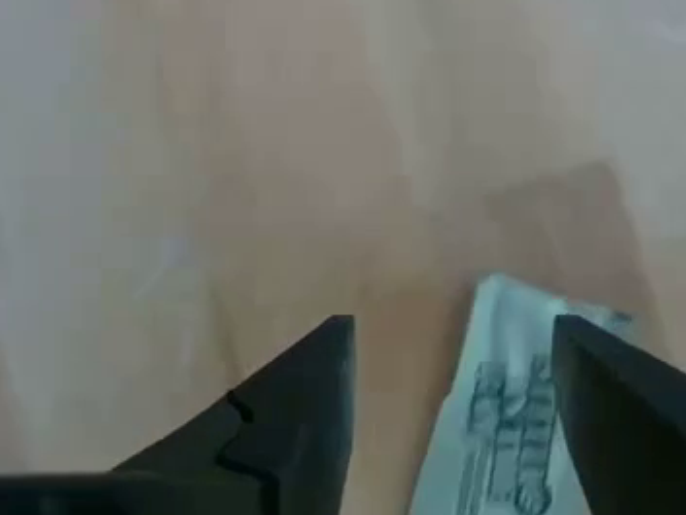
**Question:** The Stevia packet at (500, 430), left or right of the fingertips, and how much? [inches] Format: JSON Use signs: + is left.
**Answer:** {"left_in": -0.3}

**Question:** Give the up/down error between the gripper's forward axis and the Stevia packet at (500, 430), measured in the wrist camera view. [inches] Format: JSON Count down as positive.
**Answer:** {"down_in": 1.0}

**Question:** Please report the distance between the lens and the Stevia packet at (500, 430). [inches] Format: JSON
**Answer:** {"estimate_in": 5.0}

